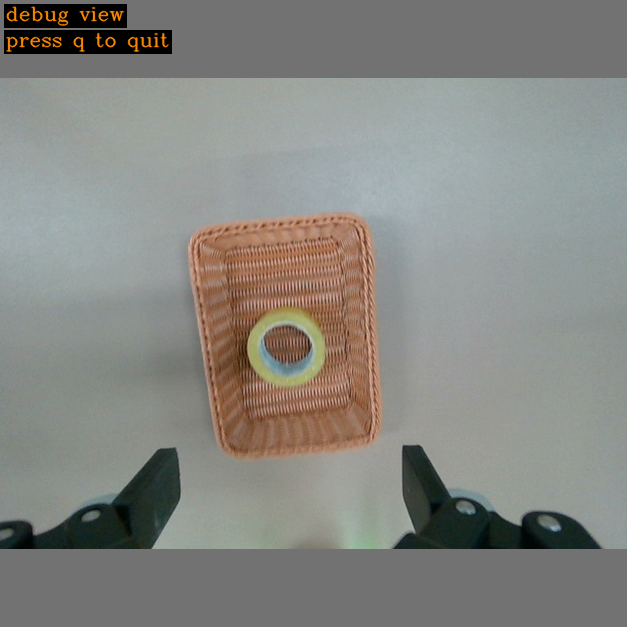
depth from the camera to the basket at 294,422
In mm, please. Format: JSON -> {"answer_mm": 608}
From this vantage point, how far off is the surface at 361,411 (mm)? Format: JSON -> {"answer_mm": 594}
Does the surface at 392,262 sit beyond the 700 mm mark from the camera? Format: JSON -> {"answer": false}
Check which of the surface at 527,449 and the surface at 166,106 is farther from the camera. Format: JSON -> {"answer": "surface at 527,449"}
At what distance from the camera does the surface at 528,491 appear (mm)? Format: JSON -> {"answer_mm": 655}
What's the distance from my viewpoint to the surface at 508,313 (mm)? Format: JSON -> {"answer_mm": 585}
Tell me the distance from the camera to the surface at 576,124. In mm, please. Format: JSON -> {"answer_mm": 526}
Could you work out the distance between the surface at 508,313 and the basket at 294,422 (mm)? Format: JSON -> {"answer_mm": 378}
